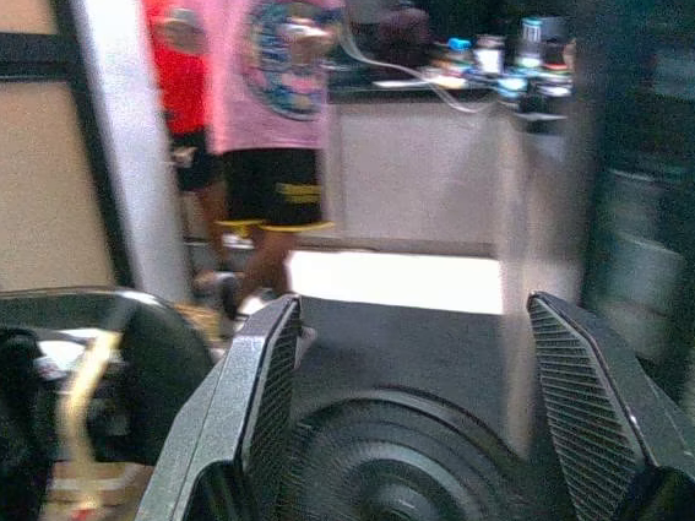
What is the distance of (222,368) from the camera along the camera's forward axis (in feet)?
0.273

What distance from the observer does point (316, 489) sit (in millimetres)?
560

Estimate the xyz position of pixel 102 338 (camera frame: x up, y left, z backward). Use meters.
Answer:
(-0.072, 0.225, -0.457)

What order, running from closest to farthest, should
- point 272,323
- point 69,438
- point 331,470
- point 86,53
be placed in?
point 272,323 < point 69,438 < point 331,470 < point 86,53

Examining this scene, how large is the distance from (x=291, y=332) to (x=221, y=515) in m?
0.038

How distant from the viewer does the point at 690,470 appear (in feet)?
0.211

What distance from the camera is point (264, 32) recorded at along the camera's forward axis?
1235 millimetres

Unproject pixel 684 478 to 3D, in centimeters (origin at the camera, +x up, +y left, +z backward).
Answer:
(-2.9, -4.4, -6.4)

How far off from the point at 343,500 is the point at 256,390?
1.744ft

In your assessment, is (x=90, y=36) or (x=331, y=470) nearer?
(x=331, y=470)

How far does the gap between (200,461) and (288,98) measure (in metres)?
1.317

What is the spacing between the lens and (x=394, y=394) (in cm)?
51.7

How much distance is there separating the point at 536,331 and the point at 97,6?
4.162 feet

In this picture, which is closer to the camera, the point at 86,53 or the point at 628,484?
the point at 628,484

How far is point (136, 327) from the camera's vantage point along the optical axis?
0.491 m

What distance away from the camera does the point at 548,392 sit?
0.326 feet

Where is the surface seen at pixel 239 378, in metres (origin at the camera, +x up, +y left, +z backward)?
(-0.019, 0.017, -0.080)

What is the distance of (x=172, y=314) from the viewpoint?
0.503 m

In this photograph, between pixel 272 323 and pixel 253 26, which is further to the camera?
pixel 253 26

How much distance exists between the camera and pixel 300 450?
22.25 inches

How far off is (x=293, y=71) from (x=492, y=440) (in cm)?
107.7

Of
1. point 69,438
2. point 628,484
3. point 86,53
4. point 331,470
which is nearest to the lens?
point 628,484

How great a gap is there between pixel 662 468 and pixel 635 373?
16mm
